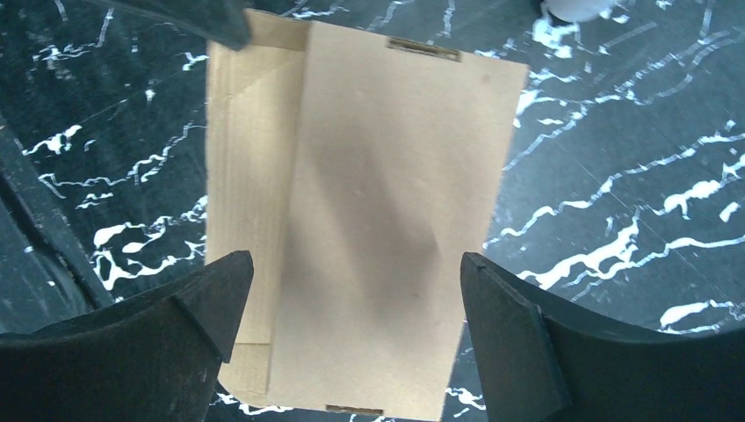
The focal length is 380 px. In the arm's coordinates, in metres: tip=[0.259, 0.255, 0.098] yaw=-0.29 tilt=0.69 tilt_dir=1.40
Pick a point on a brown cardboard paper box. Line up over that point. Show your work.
Brown cardboard paper box: at (360, 129)
Going straight down, the gripper lands at: (360, 243)
Error right in the picture ~ 0.002 m
Error up in the picture ~ 0.051 m
Picture right, in the arm's axes = (cos(yaw), sin(yaw)) = (cos(-0.29), sin(-0.29)) = (0.958, -0.286)
Picture up, in the arm's axes = (-sin(yaw), cos(yaw)) = (0.286, 0.958)
Move = error right * picture right + error up * picture up = 0.002 * (0.958, -0.286) + 0.051 * (0.286, 0.958) = (0.017, 0.048) m
Goal = tip + move = (0.259, 0.255) + (0.017, 0.048) = (0.276, 0.303) m
Length of the move = sqrt(0.017**2 + 0.048**2) = 0.051 m
Lined up already (within 0.02 m)? 0.051 >= 0.02, so no
